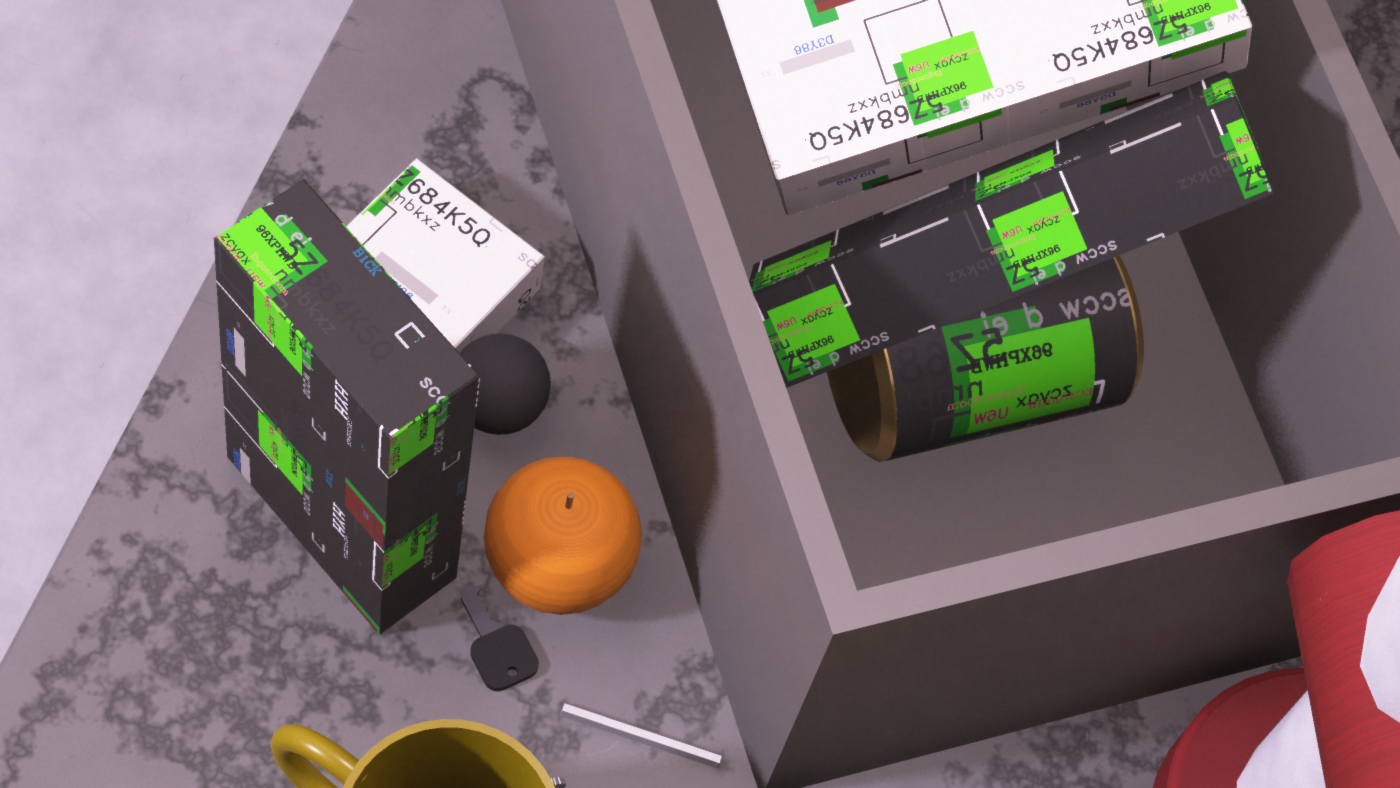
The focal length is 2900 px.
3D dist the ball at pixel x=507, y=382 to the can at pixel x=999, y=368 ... 0.189 m
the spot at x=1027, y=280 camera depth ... 1.049 m
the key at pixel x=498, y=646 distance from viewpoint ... 1.106 m
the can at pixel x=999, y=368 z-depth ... 1.112 m
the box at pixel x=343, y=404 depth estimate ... 0.967 m
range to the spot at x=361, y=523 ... 1.034 m
